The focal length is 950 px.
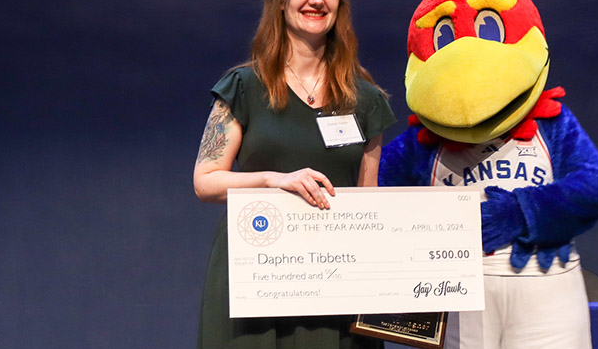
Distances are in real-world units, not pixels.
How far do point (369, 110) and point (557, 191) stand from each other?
1.59 feet

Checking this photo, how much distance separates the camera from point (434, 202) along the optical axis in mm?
2067

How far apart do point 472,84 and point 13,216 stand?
285cm

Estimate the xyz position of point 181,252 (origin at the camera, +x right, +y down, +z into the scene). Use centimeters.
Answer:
(-54, 36, 439)

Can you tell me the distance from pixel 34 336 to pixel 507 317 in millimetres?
2746

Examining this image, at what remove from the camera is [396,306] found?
6.62 feet

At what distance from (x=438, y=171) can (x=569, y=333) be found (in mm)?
523

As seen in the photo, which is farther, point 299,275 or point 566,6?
point 566,6

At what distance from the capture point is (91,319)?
4.38 meters

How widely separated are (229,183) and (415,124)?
626 mm

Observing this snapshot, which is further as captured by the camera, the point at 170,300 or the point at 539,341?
the point at 170,300

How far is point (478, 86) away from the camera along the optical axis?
2204 mm

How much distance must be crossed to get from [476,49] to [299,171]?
0.56 meters

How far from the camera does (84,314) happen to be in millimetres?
4385

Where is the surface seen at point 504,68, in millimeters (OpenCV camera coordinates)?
(487, -252, 2226)

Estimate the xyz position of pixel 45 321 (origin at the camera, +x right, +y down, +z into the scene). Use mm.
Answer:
(-1146, 671, 4388)

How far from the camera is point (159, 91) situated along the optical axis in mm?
4474

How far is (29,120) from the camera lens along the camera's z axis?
4.48 meters

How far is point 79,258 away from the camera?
14.5 feet

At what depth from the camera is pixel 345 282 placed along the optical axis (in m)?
2.02

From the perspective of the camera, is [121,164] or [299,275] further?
[121,164]
